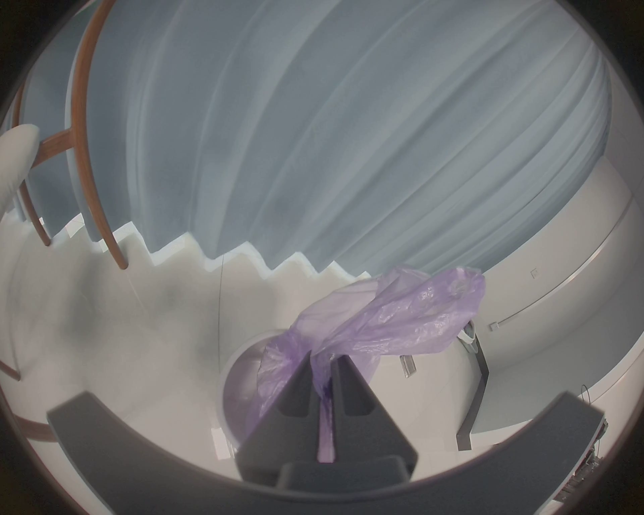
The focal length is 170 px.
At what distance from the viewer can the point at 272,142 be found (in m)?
0.303

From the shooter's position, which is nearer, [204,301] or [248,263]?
[204,301]

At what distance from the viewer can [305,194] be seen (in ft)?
1.252

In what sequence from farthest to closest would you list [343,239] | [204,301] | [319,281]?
[319,281], [343,239], [204,301]

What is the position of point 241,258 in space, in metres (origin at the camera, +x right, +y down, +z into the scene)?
(-0.286, 0.001, 0.580)

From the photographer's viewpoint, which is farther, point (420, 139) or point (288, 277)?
point (288, 277)

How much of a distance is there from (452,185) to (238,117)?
603 millimetres

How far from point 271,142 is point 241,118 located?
0.098m

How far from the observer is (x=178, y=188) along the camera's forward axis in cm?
31.5

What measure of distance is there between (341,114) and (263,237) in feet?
1.218

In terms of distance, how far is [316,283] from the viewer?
0.733m

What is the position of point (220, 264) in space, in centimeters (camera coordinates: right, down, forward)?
(-33.3, 2.2, 52.1)

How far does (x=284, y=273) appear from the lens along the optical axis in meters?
0.669

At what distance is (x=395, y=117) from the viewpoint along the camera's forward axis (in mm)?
242

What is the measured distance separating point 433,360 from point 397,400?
0.441 m

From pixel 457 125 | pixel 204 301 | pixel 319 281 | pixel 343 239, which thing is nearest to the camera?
pixel 457 125

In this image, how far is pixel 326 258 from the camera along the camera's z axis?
636mm

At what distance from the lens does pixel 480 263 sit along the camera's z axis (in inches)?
41.12

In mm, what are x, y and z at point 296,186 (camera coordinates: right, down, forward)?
(-60, -166, 383)

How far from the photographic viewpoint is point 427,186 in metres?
0.486

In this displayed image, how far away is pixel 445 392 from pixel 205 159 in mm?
1494

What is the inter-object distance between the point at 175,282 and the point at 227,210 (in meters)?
0.269

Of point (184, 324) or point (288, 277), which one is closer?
point (184, 324)
